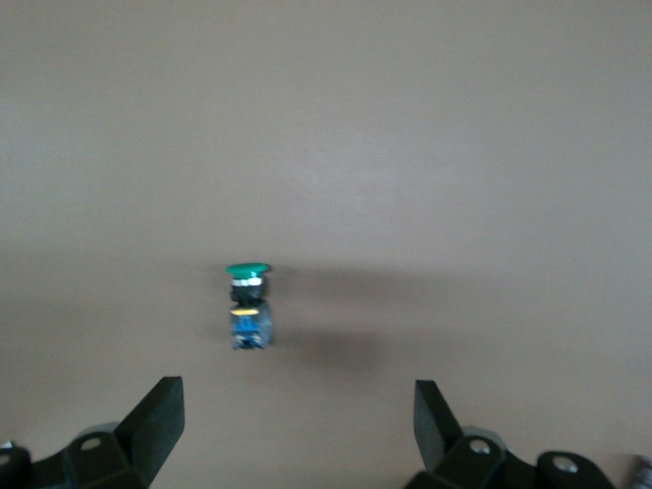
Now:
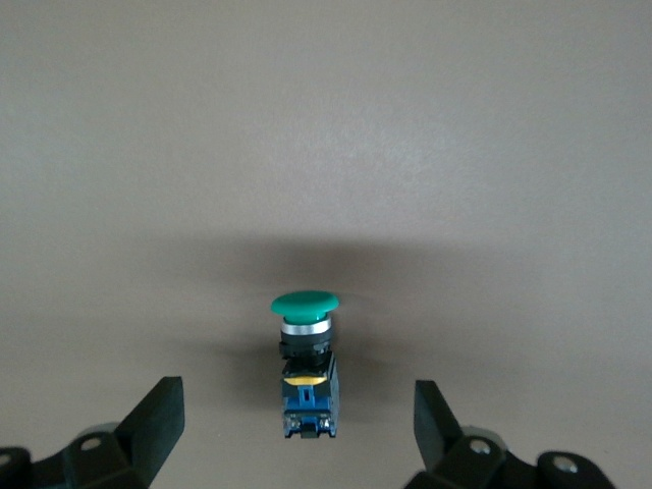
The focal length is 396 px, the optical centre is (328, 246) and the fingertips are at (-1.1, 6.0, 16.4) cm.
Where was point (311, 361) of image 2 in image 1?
[249, 302]
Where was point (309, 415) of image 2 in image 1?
[247, 335]
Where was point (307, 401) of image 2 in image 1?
[245, 326]
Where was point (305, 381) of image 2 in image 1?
[243, 312]
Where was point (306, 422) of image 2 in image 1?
[245, 340]
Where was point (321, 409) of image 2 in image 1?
[253, 330]
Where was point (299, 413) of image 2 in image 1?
[240, 333]
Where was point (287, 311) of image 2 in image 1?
[234, 271]
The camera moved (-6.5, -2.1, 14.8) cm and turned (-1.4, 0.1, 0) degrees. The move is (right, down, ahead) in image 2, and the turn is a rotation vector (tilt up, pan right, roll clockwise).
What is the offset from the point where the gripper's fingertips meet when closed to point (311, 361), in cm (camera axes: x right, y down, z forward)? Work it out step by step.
In image 1: (249, 302)
Lens distortion: small
With the camera's turn undone = (249, 302) rotated by (1.4, -0.1, 0) degrees = (249, 292)
Disparity in y = 292 - 361 = -69 px
Pixels from centre = 292 - 246 = 46 px
Depth = (focal length * move down - pixels from centre * move ahead) / disparity = (396 * (-2.1) - 46 * 14.8) / (-69) = (-831.6 - 680.8) / (-69) = -1512.4 / (-69) = 21.9 cm
Right of the camera = (x - centre x) * depth / focal length = (311 - 328) * 21.9 / 396 = -0.9 cm
Down from the camera = (y - centre y) * depth / focal length = (361 - 246) * 21.9 / 396 = 6.4 cm
From the fingertips = (right, down, depth) - fingertips = (-0.9, 6.4, 21.9) - (-1.1, 6.0, 16.4) = (0.2, 0.4, 5.5) cm
Is that point where the fingertips would close? no
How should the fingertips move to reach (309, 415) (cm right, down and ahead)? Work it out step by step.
In image 1: (247, 335)
Lens distortion: small
With the camera's turn undone = (247, 335) rotated by (1.4, -0.1, 0) degrees = (247, 325)
Disparity in y = 325 - 415 = -90 px
Pixels from centre = 325 - 246 = 79 px
Depth = (focal length * move down - pixels from centre * move ahead) / disparity = (396 * (-2.1) - 79 * 14.8) / (-90) = (-831.6 - 1169.2) / (-90) = -2000.8 / (-90) = 22.2 cm
Right of the camera = (x - centre x) * depth / focal length = (309 - 328) * 22.2 / 396 = -1.1 cm
Down from the camera = (y - centre y) * depth / focal length = (415 - 246) * 22.2 / 396 = 9.5 cm
From the fingertips = (right, down, depth) - fingertips = (-1.1, 9.5, 22.2) - (-1.1, 6.0, 16.4) = (0.0, 3.5, 5.8) cm
Is that point where the fingertips would close? no
